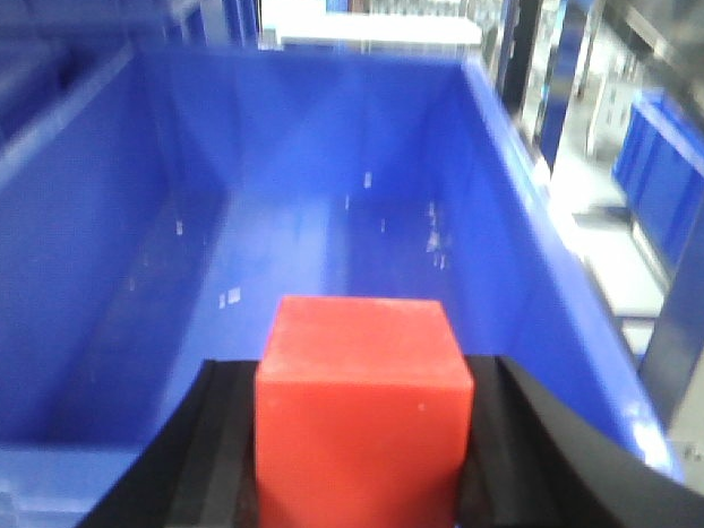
camera proximity the spot at (50, 87) vs the spot at (482, 313): The spot at (482, 313)
more remote of the spot at (571, 267) and the spot at (435, 398): The spot at (571, 267)
the spot at (611, 503) camera distance: 73 millimeters
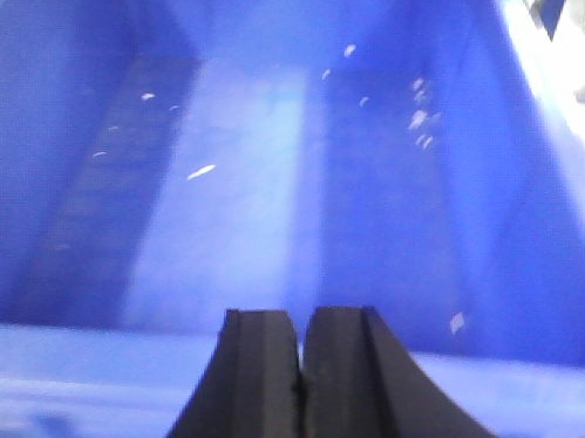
camera proximity the spot at (36, 88) vs the spot at (358, 362): The spot at (358, 362)
more remote of the spot at (272, 206) and the spot at (346, 299): The spot at (272, 206)
the spot at (502, 353) camera distance: 338 millimeters
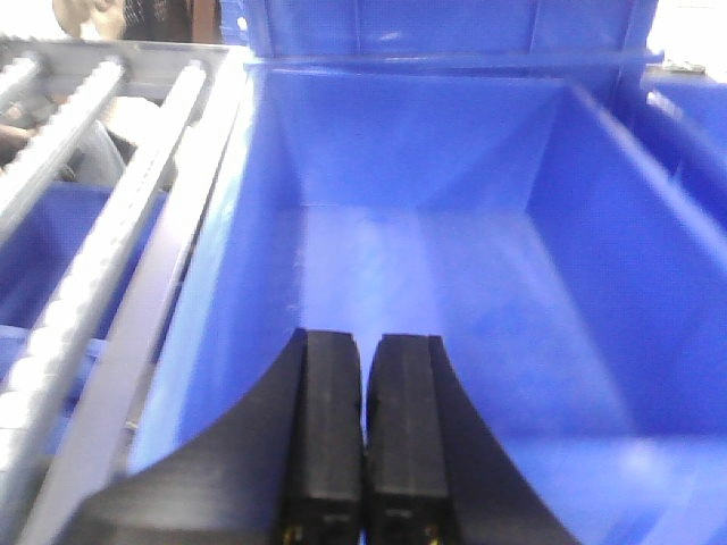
camera proximity the spot at (458, 236) vs the spot at (262, 400): The spot at (262, 400)
more remote of the spot at (618, 411) and the spot at (278, 310): The spot at (278, 310)
the spot at (492, 408) camera distance: 465 millimeters
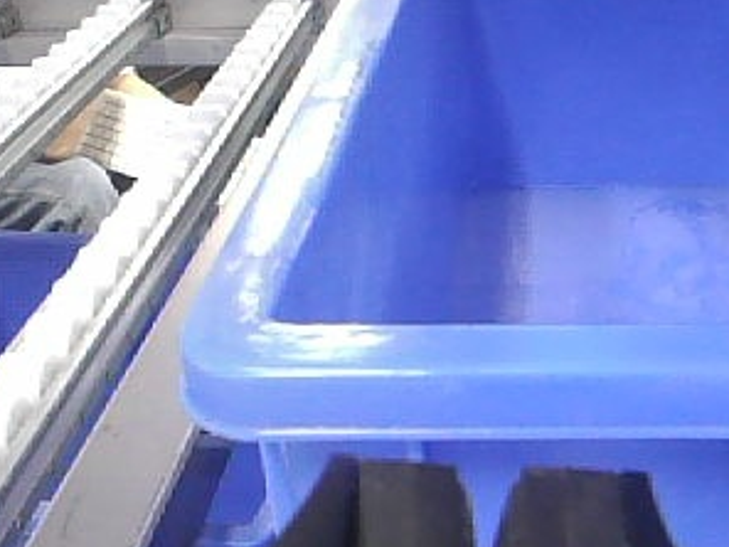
camera proximity the spot at (316, 393) vs the spot at (651, 215): The spot at (316, 393)
more remote of the spot at (8, 168) and the spot at (703, 121): The spot at (8, 168)
the spot at (715, 385) camera distance: 209 millimeters
